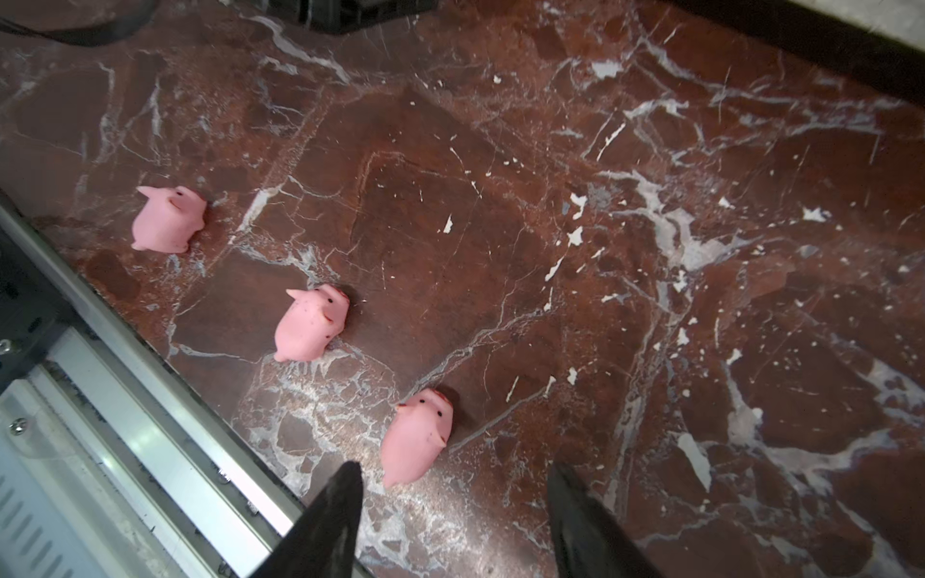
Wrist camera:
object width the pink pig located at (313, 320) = 0.034 metres
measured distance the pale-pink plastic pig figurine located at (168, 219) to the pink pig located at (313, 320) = 0.126 metres
